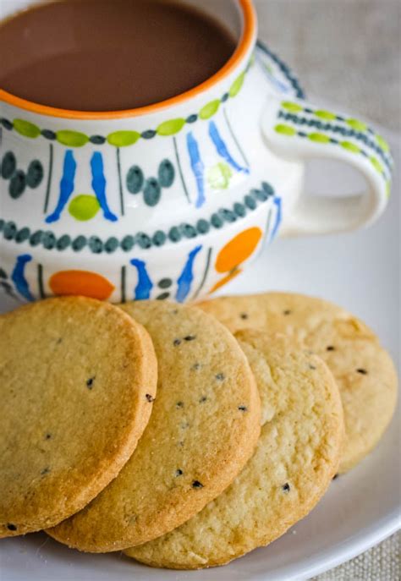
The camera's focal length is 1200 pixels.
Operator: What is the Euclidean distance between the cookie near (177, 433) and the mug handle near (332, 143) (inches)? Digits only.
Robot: 3.8
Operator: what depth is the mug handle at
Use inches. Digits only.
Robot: 13.9
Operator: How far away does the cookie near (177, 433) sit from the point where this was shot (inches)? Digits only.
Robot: 12.8
